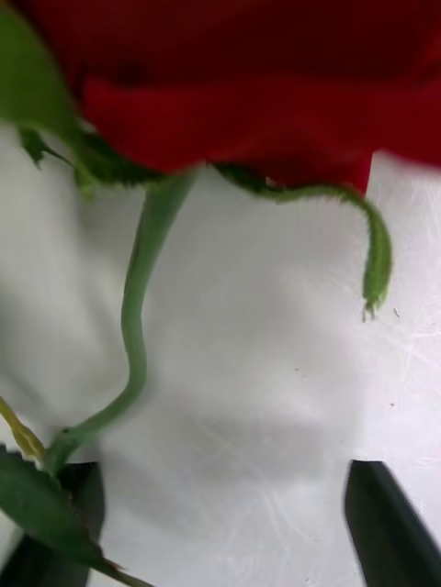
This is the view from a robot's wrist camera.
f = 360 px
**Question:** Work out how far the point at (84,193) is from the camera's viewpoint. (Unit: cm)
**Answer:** 9

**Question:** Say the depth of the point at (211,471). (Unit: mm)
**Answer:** 109

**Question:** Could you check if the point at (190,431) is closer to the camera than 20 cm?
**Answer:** Yes.

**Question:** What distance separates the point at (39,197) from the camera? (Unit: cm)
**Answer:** 9

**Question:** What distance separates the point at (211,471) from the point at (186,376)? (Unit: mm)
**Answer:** 33

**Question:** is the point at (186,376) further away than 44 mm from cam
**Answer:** Yes.

